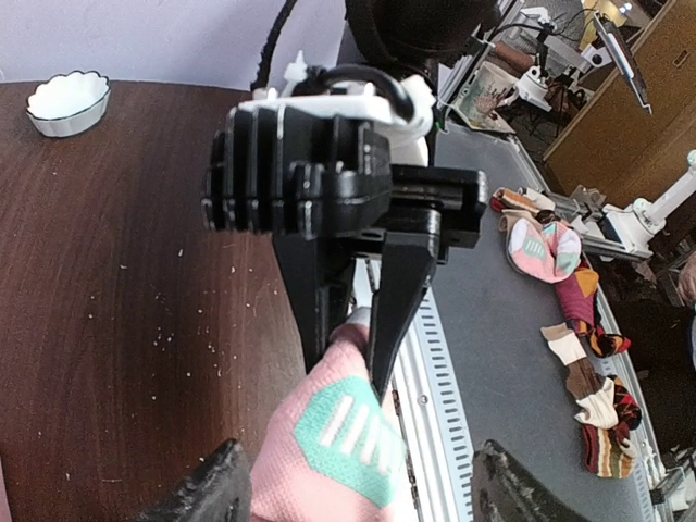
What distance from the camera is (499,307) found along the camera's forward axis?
1.670 ft

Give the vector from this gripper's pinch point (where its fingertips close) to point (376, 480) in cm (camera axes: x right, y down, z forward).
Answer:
(0.5, 1.5, 1.4)

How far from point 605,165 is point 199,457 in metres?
2.67

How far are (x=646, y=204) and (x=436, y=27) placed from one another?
0.95 metres

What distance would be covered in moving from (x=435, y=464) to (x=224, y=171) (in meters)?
0.38

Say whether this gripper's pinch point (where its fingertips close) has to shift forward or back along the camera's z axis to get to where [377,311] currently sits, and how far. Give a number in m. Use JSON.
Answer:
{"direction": "forward", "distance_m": 0.044}

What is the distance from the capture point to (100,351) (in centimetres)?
29.2

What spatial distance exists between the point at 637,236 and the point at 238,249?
93.7 centimetres

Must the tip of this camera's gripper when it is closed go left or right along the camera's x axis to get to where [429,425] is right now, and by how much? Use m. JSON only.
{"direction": "right", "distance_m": 0.077}

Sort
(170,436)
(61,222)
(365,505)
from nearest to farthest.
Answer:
(365,505), (170,436), (61,222)

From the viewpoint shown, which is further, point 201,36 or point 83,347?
point 201,36

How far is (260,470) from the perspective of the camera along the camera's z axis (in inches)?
4.07

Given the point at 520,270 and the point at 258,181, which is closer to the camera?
the point at 258,181

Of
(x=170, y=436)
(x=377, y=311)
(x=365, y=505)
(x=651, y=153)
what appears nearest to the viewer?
(x=365, y=505)

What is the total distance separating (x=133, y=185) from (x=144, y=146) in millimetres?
80

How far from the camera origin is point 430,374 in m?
0.41

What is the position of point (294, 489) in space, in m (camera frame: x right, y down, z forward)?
(-0.019, 0.065, 0.095)

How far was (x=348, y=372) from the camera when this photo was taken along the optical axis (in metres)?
0.14

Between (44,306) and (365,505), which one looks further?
(44,306)

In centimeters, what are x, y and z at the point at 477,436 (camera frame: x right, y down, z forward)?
(14.0, 19.2, 38.3)

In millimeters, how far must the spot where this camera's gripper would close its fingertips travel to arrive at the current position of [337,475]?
15

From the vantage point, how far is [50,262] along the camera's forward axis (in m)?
0.31

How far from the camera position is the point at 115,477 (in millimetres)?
238

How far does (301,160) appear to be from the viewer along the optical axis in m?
0.07

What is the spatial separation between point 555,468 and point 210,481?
0.49m

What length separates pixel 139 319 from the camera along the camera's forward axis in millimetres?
325

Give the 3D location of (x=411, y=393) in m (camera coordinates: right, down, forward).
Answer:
(0.060, 0.134, 0.387)
